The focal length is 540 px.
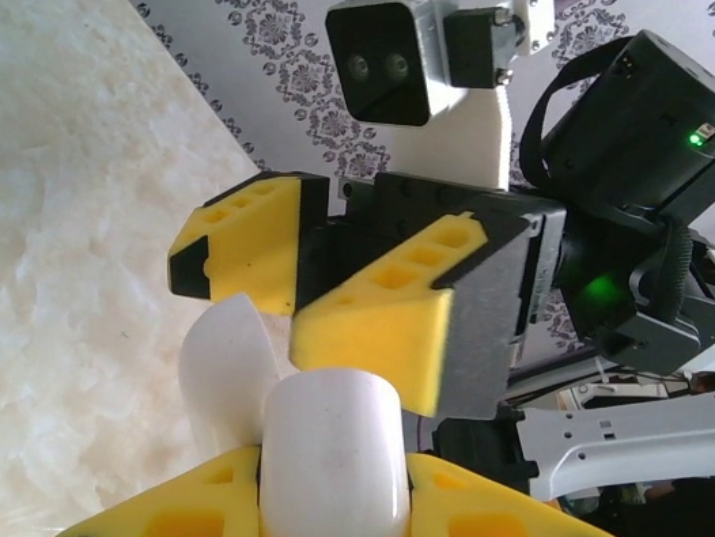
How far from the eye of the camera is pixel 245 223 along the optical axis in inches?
7.56

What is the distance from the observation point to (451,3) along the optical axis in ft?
0.54

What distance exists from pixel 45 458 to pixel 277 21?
0.47 m

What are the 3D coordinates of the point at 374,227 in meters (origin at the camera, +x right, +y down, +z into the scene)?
(0.006, -0.016, 0.212)

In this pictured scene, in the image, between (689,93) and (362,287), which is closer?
(362,287)

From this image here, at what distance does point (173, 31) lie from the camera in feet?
1.85

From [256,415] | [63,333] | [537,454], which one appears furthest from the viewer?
[537,454]

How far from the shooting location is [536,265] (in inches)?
6.42

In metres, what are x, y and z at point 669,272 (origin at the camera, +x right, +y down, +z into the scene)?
(0.126, 0.002, 0.221)

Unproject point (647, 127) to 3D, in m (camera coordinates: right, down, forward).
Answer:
(0.107, -0.052, 0.203)

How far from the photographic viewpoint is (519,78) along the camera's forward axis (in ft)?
1.86

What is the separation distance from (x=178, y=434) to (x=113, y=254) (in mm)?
122

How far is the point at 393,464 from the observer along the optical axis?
70 mm

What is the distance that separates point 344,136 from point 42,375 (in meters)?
0.44

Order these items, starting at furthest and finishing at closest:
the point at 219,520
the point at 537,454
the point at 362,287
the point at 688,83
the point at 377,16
1. the point at 537,454
2. the point at 688,83
3. the point at 377,16
4. the point at 362,287
5. the point at 219,520

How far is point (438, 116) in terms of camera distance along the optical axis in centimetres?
17.6

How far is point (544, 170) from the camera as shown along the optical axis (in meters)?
0.23

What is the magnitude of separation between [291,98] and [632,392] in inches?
21.92

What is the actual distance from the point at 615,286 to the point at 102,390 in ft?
0.87

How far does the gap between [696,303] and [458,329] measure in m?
0.18

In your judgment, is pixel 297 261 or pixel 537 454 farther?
pixel 537 454

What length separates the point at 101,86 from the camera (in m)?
0.39

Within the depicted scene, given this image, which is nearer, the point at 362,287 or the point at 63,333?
the point at 362,287
